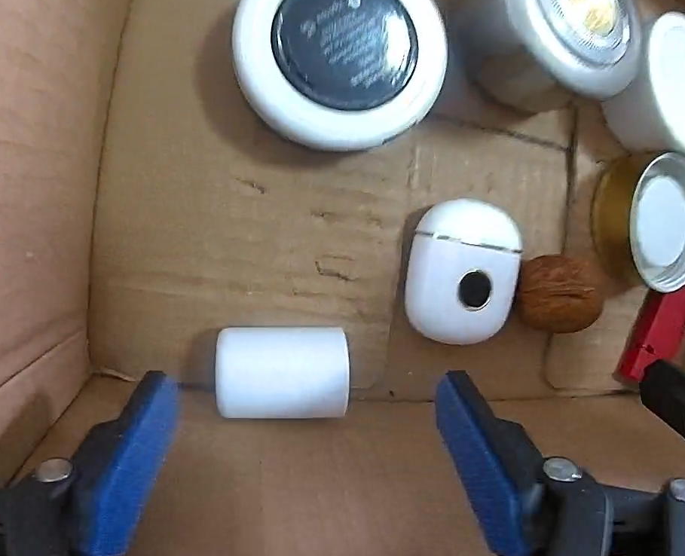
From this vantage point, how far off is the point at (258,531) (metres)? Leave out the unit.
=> 0.103
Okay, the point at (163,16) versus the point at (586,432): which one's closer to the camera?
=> point at (163,16)
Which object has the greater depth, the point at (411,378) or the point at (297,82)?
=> point at (411,378)
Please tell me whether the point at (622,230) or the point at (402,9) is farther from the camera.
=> point at (622,230)
